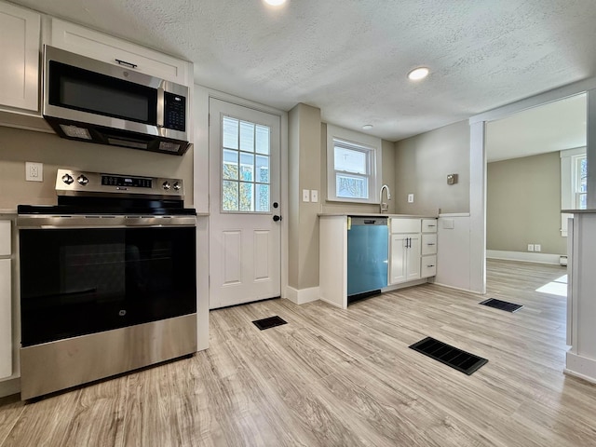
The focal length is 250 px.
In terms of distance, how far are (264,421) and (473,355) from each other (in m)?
1.38

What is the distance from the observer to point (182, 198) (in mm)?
1955

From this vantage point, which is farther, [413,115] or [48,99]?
[413,115]

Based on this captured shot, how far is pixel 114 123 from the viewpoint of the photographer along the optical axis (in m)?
1.51

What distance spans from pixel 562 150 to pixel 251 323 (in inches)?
253

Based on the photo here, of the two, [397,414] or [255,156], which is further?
[255,156]

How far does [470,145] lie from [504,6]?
1853 mm

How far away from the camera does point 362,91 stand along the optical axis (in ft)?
7.93

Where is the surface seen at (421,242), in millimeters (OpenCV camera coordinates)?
(1582, 245, 3164)

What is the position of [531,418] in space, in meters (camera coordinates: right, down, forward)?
(1.03, 0.86, 1.08)

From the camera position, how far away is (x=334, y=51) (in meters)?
1.83

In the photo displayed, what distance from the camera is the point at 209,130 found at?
7.78 feet

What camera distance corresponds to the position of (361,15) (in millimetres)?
1494

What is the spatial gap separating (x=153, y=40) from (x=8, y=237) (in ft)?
4.83

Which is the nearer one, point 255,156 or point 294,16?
point 294,16

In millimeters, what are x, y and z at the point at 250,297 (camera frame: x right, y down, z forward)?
(-513, 791, 2637)

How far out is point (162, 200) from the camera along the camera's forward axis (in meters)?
1.86

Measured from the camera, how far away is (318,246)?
2.79 metres

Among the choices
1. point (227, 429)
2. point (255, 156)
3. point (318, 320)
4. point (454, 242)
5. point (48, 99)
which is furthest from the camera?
point (454, 242)

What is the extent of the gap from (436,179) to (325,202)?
1615 millimetres

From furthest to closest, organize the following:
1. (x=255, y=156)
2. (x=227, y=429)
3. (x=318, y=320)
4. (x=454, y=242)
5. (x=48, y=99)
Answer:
(x=454, y=242) > (x=255, y=156) > (x=318, y=320) > (x=48, y=99) > (x=227, y=429)

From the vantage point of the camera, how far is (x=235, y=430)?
1036 millimetres

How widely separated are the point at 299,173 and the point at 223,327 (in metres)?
1.65
